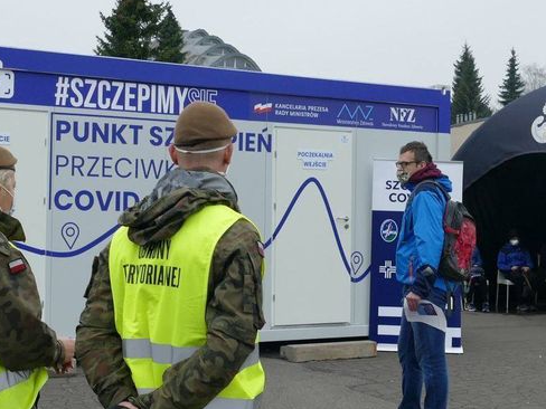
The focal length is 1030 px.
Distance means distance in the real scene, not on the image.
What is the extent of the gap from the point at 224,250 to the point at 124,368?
0.55m

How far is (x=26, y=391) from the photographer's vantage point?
3.41m

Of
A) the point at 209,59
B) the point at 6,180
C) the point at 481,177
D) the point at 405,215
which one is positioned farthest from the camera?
the point at 209,59

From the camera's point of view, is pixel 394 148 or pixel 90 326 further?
pixel 394 148

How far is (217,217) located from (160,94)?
719 cm

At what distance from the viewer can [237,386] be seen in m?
3.00

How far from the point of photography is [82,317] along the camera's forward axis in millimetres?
3289

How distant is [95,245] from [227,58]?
24940 millimetres

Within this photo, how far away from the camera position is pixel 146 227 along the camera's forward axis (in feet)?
9.88

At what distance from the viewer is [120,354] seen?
3.20 metres

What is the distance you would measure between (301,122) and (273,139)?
40cm

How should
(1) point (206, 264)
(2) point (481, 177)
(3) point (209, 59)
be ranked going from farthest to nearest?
(3) point (209, 59) > (2) point (481, 177) > (1) point (206, 264)

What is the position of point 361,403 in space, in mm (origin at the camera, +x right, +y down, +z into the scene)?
(721, 1627, 8462)

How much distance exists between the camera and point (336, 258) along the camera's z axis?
1103 cm

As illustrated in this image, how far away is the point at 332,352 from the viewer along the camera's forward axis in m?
10.8

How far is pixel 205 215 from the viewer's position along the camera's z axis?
3002mm

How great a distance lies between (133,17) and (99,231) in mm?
38445

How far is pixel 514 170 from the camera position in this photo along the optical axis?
59.0 ft

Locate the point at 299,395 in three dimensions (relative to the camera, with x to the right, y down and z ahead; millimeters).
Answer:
(219, 1616, 8783)

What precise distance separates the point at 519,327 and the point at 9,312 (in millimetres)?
11900

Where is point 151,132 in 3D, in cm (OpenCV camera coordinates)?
(-119, -70, 1004)

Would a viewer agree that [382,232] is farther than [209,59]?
No

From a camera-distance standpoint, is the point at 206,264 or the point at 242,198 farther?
the point at 242,198
